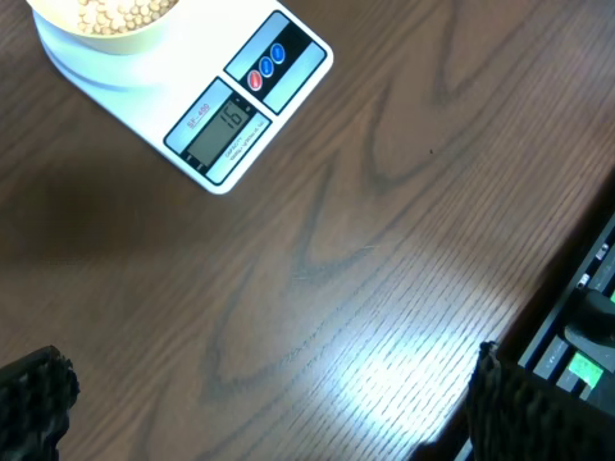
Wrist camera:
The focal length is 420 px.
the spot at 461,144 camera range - 36 cm
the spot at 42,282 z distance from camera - 31 cm
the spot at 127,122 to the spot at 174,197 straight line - 7 cm
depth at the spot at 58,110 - 32 cm
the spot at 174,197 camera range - 32 cm
